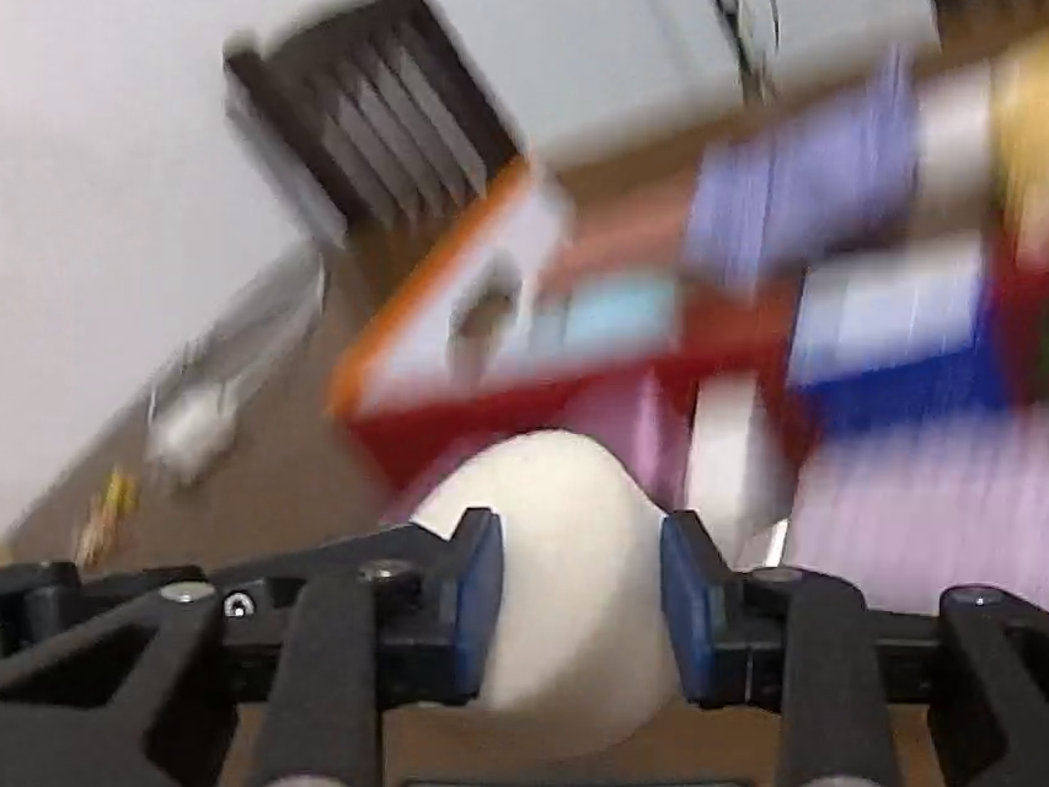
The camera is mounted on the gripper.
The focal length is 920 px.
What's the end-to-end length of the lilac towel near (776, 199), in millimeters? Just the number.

118

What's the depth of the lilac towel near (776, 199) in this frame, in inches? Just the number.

15.8

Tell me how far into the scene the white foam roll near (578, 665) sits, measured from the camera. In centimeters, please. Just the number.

12.2

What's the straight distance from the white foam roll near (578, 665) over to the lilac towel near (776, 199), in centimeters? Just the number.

31.1

